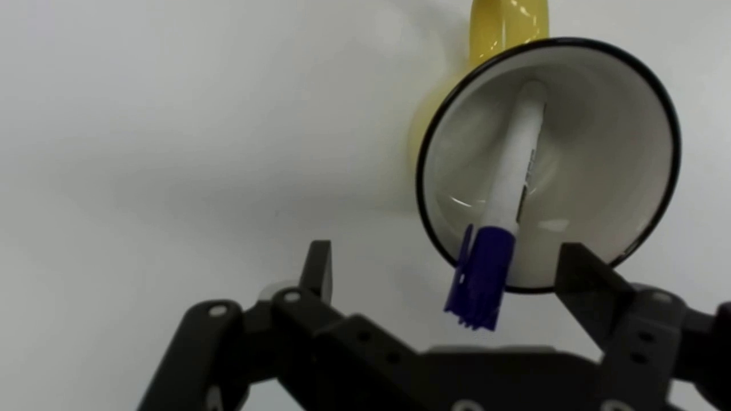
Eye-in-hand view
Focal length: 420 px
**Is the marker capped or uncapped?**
Capped

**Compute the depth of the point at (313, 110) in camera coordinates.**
23.2 cm

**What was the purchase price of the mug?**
The price of the mug cannot be determined from the photo.

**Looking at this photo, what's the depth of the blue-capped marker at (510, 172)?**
17.7 cm

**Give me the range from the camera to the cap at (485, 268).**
15.5 cm

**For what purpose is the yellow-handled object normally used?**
Holding beverages for drinking

